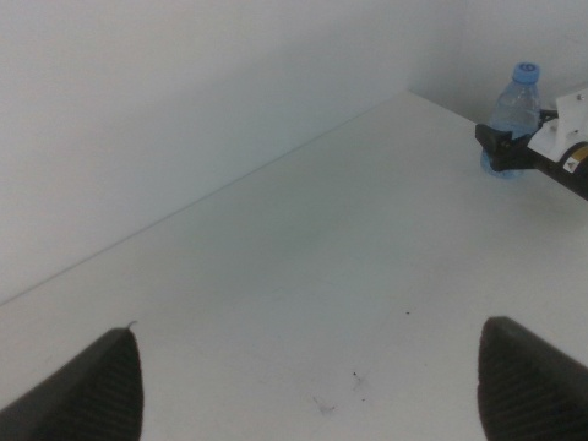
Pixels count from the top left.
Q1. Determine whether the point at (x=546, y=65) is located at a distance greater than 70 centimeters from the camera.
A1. yes

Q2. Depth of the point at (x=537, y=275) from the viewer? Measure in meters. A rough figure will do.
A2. 0.65 meters

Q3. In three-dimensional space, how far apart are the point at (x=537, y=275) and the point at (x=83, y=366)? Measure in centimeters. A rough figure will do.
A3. 64 centimeters

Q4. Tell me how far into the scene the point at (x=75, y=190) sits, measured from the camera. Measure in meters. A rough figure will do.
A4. 0.67 meters

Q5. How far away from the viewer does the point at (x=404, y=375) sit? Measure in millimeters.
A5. 575 millimeters

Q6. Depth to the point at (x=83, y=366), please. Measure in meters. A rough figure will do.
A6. 0.10 meters

